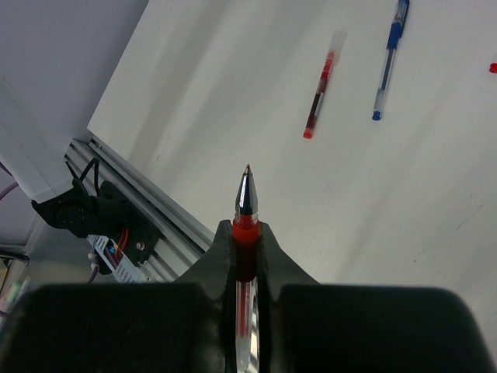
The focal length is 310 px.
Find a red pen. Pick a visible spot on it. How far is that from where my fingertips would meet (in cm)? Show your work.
Where the fingertips would meet: at (248, 229), depth ≈ 14.9 cm
Red pen: at (338, 35), depth ≈ 38.4 cm
Ahead = object depth − fingertip depth = 38.4 − 14.9 = 23.5 cm
Right of the fingertips ≈ 11.3 cm
Down from the fingertips ≈ -21.6 cm
Straight-line distance = √(ahead² + right² + down²) = √(23.5² + 11.3² + (-21.6)²) = 33.9 cm
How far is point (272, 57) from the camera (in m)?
0.435
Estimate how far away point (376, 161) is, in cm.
32.5
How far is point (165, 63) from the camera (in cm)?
57.8
